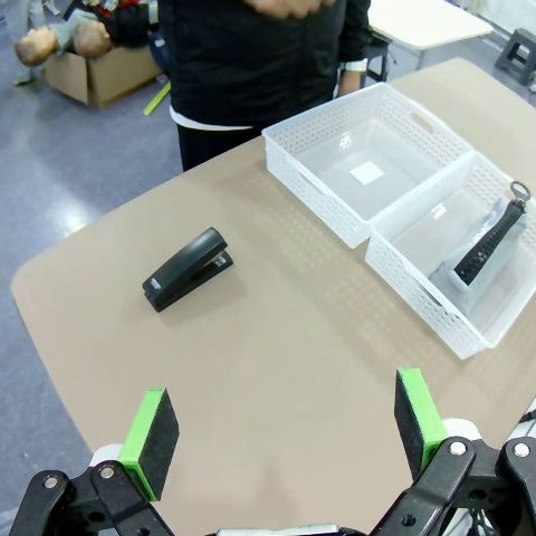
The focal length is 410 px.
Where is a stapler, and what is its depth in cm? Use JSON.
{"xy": [187, 269], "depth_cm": 47.4}
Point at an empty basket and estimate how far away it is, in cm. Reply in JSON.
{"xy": [307, 190], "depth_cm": 55.7}
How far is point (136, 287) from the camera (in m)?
0.511
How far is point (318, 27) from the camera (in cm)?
64.0
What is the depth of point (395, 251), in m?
0.468
